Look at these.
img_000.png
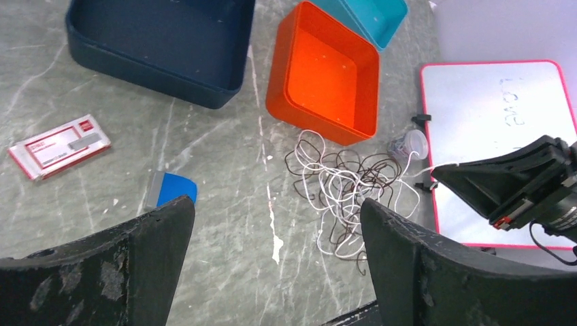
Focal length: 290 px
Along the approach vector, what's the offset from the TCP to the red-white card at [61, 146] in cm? 11.1 centimetres forward.
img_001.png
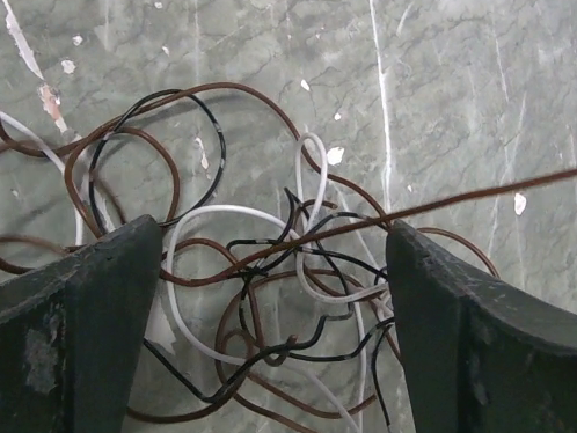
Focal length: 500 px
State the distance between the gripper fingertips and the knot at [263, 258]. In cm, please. It measures 2.6 centimetres.
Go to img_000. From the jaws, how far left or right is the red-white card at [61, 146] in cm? Looks like 21.7 centimetres left.
